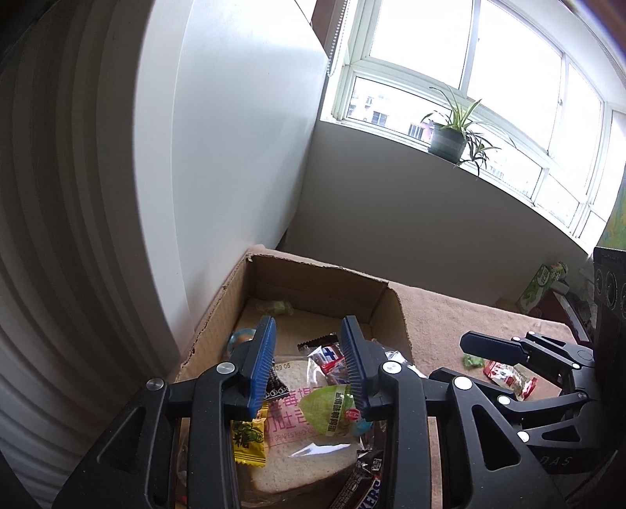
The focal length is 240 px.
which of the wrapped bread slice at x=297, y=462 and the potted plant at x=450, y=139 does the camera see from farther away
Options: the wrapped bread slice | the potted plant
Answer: the potted plant
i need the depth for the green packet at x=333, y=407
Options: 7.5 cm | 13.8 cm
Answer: 13.8 cm
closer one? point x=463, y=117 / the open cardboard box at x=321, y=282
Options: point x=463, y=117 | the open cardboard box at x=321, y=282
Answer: the open cardboard box at x=321, y=282
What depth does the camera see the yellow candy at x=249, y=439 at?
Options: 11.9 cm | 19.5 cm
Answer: 11.9 cm
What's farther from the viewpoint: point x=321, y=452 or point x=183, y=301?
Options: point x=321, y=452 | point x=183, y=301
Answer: point x=183, y=301
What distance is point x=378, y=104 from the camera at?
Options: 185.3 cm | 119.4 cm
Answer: 119.4 cm
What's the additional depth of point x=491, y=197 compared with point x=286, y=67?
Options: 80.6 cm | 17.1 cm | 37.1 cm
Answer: 37.1 cm
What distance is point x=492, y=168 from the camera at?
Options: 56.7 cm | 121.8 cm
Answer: 121.8 cm
